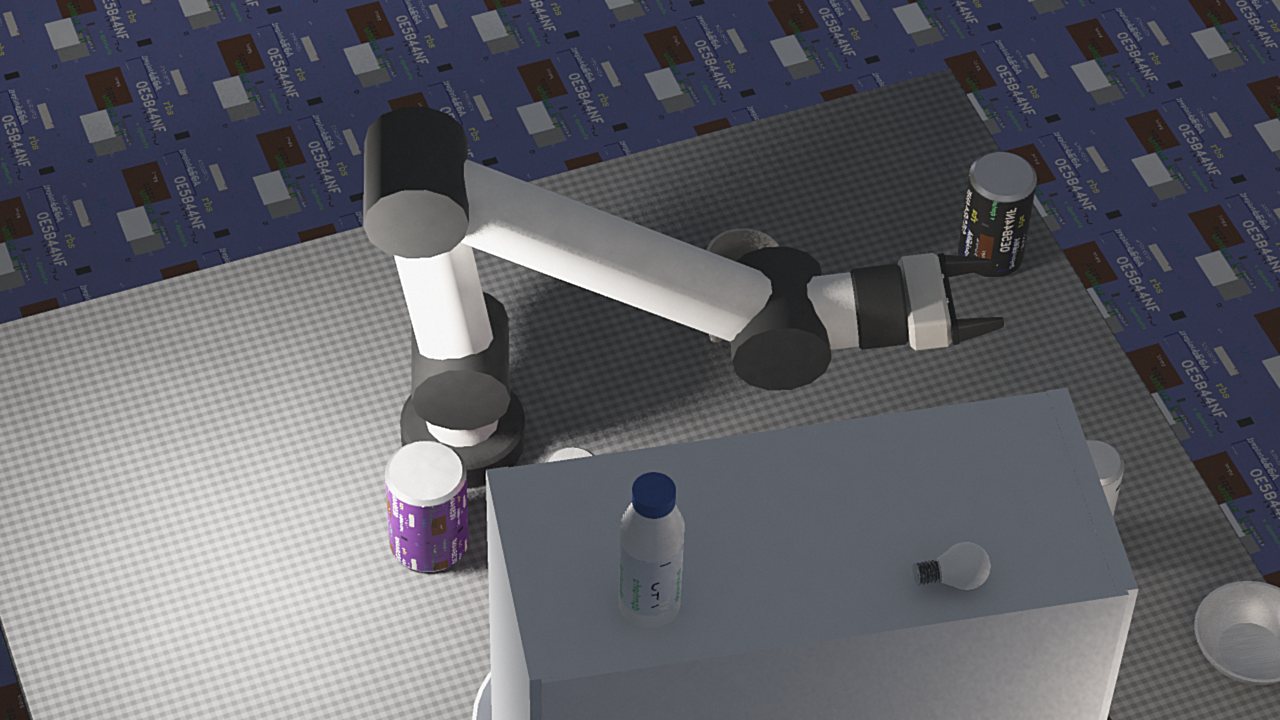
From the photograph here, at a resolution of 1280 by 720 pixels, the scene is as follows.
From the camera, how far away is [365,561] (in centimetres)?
302.2

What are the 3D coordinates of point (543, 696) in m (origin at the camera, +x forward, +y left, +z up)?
(2.281, 0.068, -0.235)

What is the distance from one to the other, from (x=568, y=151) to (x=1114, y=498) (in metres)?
1.56

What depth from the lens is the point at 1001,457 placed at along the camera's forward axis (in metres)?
2.40

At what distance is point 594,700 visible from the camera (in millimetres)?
2297

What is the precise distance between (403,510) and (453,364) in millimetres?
140

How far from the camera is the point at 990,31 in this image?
4535mm

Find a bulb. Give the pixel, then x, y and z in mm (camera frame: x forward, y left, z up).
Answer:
(955, 567), at (2303, -223, -147)

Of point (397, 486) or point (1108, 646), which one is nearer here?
point (1108, 646)

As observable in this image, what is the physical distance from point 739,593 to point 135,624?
0.84 m

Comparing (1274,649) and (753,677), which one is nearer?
(753,677)

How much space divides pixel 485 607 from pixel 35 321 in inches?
22.08

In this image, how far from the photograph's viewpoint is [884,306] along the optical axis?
2.94 meters

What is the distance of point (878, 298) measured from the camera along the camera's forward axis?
2.94 meters

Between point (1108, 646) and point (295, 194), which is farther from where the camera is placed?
point (295, 194)

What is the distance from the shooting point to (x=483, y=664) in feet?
9.69

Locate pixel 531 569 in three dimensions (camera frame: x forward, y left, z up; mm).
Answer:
(2328, 77, -150)

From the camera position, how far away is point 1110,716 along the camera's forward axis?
293.2 cm
